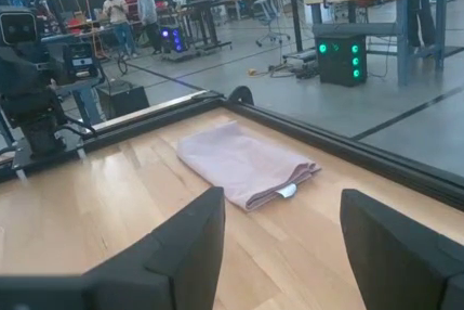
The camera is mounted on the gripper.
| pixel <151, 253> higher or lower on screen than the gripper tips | lower |
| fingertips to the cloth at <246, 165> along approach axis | 0.354 meters |
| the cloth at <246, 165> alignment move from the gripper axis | left 0.021 meters, down 0.138 meters |
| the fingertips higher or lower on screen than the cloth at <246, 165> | lower |
